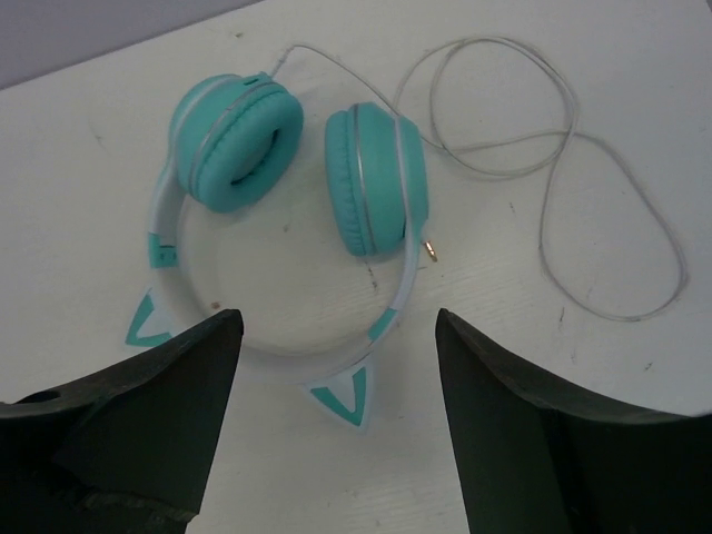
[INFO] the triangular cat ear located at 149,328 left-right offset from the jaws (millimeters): left by 129
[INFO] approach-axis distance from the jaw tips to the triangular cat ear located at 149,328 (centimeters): 6.8
